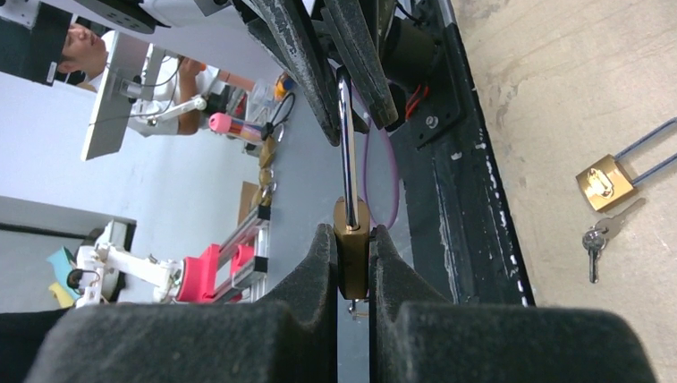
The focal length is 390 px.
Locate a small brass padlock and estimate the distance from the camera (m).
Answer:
(352,257), 0.107 m

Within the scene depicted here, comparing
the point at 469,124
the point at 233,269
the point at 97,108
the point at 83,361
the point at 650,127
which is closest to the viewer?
the point at 83,361

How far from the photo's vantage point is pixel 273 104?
896mm

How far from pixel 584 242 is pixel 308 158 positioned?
498mm

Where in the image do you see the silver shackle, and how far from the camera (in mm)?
(345, 149), 118 mm

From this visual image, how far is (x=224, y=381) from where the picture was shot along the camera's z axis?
0.031m

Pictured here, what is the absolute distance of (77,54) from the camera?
1130mm

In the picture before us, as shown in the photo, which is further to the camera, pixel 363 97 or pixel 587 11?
pixel 587 11

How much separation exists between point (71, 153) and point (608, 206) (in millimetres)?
2895

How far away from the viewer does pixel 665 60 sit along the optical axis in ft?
0.767

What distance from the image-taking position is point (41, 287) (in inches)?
91.61

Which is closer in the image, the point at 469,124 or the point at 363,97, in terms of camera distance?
the point at 363,97

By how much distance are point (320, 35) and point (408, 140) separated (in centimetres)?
34.4

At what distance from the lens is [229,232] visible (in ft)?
9.212

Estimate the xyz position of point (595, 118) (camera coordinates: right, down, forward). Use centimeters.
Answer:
(18.4, -5.2, 26.6)

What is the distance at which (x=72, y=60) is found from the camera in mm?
1135

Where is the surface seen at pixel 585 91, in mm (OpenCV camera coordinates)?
(184, -74, 277)

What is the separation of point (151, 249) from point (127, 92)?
1595mm

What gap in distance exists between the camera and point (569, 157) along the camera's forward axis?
276 millimetres
